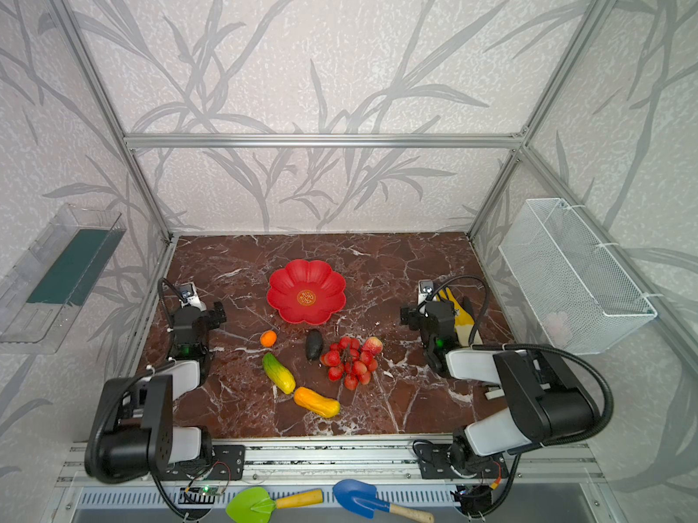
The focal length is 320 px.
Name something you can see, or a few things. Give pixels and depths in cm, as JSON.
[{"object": "dark fake avocado", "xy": [314, 339], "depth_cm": 92.6}, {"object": "yellow orange fake squash", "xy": [327, 407], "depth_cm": 80.0}, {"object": "white wire mesh basket", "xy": [584, 294], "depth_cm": 64.2}]
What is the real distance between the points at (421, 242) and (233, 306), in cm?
73.1
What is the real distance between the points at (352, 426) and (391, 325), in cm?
32.3
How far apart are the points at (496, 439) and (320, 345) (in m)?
0.463
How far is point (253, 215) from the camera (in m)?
1.215
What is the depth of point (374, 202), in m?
1.179
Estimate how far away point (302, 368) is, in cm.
90.6
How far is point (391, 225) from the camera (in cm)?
126.2
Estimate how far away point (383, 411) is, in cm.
83.5
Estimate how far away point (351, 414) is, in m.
0.829
